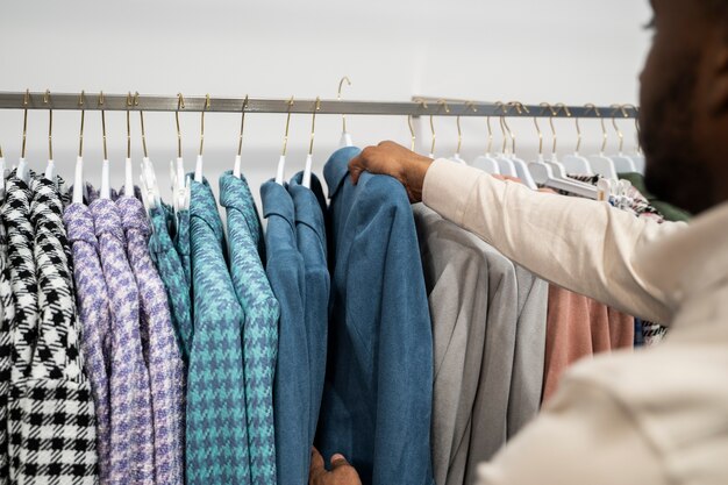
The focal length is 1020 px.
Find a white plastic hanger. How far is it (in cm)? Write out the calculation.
Position in the image: (179, 166)
Edges: (178, 93), (179, 209)
Apparent span = sqrt((179 - 178)**2 + (209 - 93)**2) = 116 px
Real span ~ 20.0 cm
Distance = focal length * real span / apparent span = 1020 * 20.0 / 116 = 175.9 cm
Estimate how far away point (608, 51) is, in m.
2.671
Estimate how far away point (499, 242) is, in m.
1.640
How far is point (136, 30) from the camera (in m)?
2.194
